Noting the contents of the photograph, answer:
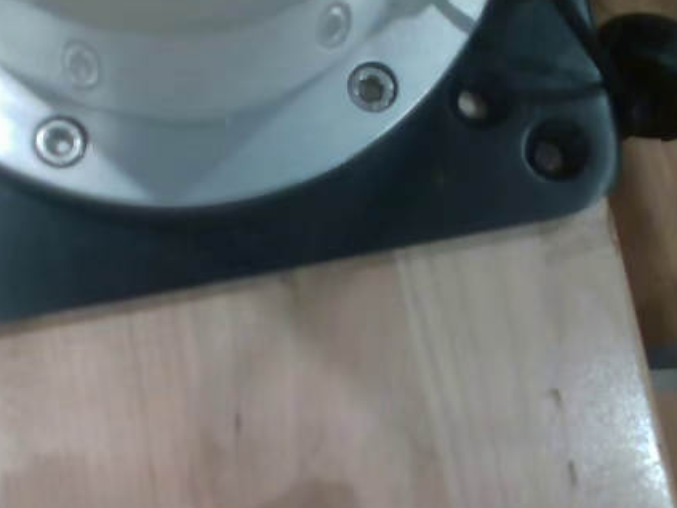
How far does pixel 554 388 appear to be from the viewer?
0.620 feet

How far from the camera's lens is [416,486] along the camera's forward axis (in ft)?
0.599

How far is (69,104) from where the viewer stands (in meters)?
0.137

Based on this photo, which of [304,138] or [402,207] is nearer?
[304,138]

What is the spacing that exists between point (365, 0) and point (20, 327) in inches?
3.88

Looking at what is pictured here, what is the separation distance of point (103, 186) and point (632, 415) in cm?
10.8

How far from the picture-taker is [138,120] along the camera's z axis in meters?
0.133

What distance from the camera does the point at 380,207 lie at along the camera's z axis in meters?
0.167

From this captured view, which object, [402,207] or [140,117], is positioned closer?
[140,117]

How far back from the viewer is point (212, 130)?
0.138 metres

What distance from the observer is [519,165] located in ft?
0.621

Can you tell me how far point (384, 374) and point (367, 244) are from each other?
0.081ft

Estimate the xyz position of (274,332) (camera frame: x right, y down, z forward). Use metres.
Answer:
(-0.012, 0.015, 0.182)

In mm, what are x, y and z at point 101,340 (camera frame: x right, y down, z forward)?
(-44, 16, 177)

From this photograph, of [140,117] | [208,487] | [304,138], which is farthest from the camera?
[208,487]

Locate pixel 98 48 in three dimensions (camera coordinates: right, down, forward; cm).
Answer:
(-2.6, -2.2, 10.7)

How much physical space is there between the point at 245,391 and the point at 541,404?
0.057 m

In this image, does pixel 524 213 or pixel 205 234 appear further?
pixel 524 213

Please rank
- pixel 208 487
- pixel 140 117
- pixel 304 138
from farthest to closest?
pixel 208 487 > pixel 304 138 > pixel 140 117

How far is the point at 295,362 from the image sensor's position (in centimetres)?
18.2

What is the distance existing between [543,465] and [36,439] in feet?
0.310

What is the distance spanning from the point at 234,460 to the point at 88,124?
0.070 meters

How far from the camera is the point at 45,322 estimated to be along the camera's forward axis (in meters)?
0.176
